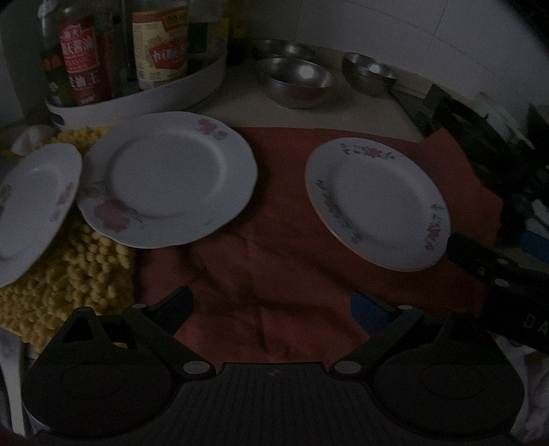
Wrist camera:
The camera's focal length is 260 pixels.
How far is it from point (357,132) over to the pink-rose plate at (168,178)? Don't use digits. twenty-six centimetres
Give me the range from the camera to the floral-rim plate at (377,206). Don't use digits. twenty-five centimetres
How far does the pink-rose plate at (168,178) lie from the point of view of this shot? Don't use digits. twenty-three centimetres
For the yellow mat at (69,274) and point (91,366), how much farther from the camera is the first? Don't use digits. eleven centimetres
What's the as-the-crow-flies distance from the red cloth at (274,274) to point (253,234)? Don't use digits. four centimetres
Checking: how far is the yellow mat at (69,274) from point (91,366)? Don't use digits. fifteen centimetres
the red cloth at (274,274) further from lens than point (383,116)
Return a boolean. false
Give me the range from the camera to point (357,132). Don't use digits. thirty-three centimetres
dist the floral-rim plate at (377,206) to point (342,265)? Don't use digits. eight centimetres
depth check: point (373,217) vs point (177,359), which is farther point (373,217)
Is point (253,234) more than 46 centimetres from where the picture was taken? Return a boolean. false
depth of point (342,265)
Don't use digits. twenty-one centimetres
